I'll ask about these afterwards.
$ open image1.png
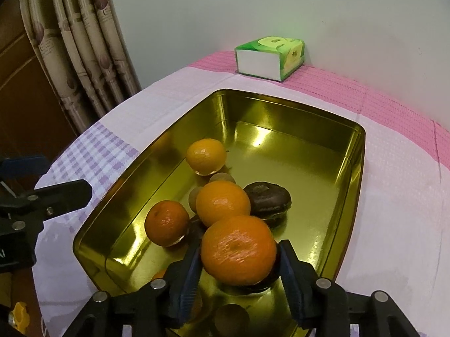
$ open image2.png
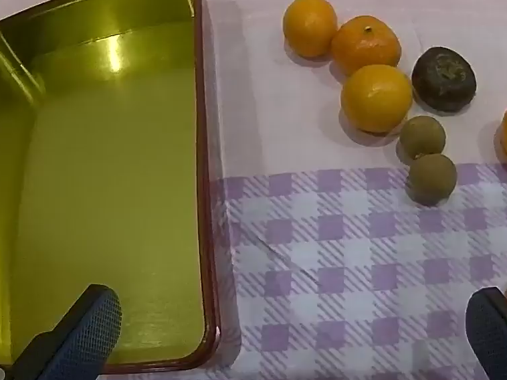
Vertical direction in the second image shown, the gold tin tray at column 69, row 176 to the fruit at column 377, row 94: up.
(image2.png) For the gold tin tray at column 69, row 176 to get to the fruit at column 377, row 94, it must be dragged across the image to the right.
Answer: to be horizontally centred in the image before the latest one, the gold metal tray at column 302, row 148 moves left.
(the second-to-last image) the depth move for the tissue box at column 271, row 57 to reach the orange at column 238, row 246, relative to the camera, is closer
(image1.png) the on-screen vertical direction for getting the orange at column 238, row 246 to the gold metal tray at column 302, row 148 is up
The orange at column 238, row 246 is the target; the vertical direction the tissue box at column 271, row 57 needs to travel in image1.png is down.
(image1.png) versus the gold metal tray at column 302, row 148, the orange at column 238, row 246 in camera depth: closer
